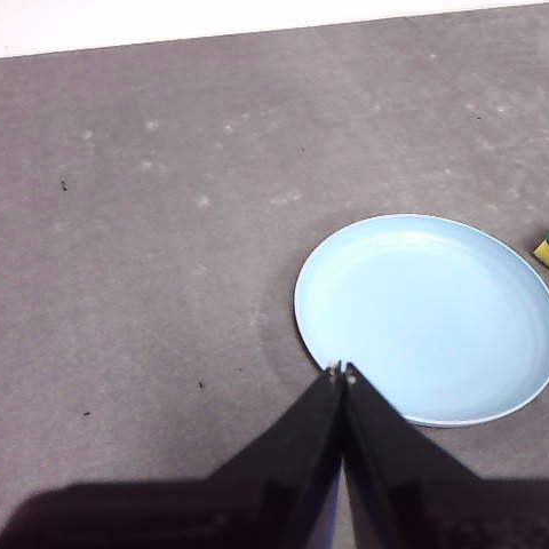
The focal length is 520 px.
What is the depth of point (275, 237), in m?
0.47
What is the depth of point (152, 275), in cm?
42.8
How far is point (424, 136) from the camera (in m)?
0.60
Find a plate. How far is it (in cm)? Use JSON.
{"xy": [420, 300], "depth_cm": 42.5}
